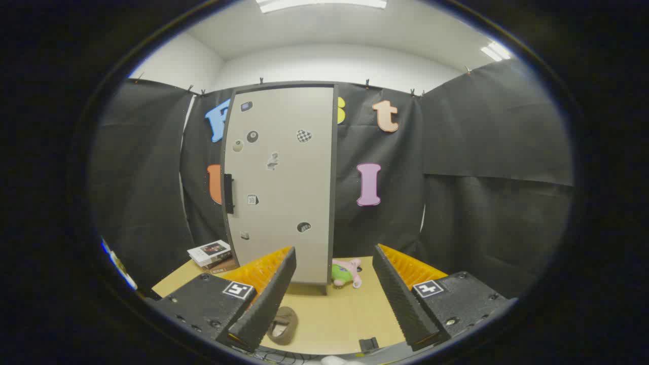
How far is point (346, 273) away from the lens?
2.140 ft

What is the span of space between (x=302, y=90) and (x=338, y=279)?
0.90 m

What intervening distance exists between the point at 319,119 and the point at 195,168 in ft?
3.48

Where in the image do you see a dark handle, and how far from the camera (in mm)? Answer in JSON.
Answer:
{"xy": [229, 193], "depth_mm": 492}

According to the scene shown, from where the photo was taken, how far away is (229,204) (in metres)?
0.50

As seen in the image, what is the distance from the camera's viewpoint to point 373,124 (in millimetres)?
1056

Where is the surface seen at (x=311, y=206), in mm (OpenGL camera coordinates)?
(-57, -79, -506)

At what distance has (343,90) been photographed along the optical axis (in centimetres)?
104.9

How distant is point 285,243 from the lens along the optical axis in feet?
1.70

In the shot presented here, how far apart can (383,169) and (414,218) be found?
482 mm

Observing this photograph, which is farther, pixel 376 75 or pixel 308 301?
pixel 376 75

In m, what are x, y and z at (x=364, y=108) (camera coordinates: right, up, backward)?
(0.258, 0.646, -1.063)

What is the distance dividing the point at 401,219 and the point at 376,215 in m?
0.21

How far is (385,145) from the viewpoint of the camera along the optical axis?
1.06 metres

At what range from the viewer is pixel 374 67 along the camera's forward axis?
3.487 ft

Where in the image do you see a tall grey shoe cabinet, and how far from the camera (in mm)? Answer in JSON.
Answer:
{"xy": [284, 183], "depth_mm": 496}

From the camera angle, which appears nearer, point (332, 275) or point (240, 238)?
point (240, 238)

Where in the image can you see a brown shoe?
(283, 325)

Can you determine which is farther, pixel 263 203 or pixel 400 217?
pixel 400 217

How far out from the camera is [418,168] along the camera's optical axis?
3.460 feet
